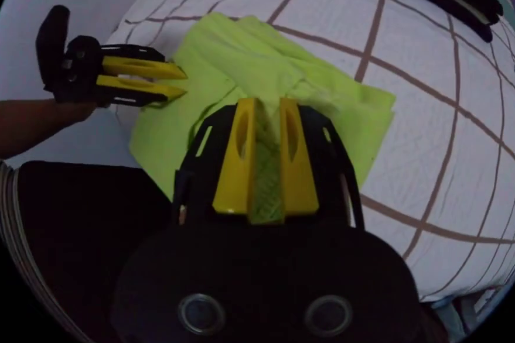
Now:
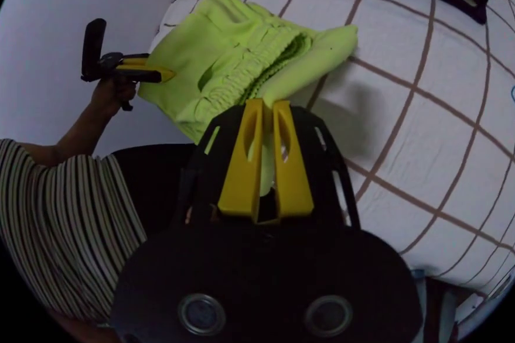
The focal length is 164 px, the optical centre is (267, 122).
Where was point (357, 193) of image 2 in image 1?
[405, 250]
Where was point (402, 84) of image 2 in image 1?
[446, 102]
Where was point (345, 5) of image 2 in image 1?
[367, 5]
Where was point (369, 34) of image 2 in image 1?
[403, 40]
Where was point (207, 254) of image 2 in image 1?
on the gripper
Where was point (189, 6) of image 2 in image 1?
[159, 1]
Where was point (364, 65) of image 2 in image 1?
[405, 76]
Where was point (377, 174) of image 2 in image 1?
[428, 220]
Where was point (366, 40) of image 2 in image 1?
[401, 45]
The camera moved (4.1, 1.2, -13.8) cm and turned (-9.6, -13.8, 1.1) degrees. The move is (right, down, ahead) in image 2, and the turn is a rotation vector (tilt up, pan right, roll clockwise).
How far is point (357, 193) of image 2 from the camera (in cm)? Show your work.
Same point in image 1: (405, 250)
Lens distortion: too large to triangulate
Depth ~ 23.0 cm
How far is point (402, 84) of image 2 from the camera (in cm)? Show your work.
Same point in image 1: (446, 102)
Lens distortion: too large to triangulate
Depth ~ 20.7 cm
